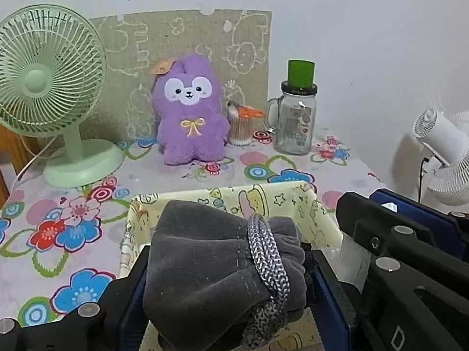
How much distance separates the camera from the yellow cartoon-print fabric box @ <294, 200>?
33.9 centimetres.
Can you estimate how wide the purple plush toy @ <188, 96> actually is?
12.1 centimetres.
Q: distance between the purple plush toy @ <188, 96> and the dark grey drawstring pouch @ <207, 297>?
50.4 centimetres.
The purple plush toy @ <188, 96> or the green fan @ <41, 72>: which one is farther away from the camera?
The purple plush toy.
